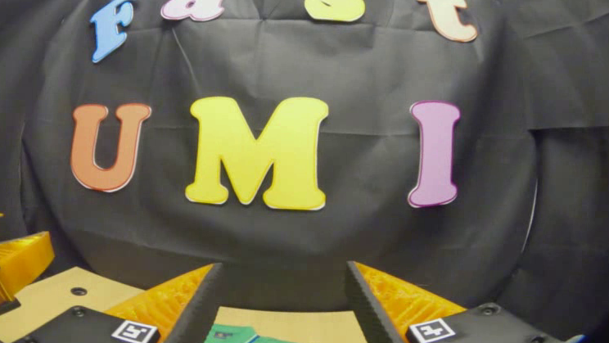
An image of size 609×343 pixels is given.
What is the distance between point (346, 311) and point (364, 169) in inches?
18.20

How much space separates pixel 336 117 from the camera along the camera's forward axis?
2.063 ft

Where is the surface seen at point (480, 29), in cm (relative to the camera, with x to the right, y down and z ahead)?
(65.2, -54.5, 63.9)

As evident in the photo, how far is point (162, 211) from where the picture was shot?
0.603 metres

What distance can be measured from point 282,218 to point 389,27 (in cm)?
69.9

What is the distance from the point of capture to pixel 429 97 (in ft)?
2.069

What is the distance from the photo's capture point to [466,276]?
65.2cm

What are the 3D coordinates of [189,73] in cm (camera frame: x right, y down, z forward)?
(-31.2, -30.2, 61.8)

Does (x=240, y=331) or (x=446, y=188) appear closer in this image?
(x=240, y=331)

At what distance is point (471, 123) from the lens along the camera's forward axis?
62.4 centimetres

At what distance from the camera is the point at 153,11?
61.0 centimetres

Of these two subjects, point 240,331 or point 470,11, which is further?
point 470,11

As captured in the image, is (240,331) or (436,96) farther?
(436,96)

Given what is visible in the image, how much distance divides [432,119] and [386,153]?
0.560 ft

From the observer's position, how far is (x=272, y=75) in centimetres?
63.3

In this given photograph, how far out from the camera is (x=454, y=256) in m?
0.646

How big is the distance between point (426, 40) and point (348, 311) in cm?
93.6

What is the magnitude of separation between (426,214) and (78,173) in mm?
1014

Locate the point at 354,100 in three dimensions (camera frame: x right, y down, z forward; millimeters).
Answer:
(130, -202, 633)

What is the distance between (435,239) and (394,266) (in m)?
0.138

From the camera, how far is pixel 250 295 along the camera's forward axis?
24.99 inches
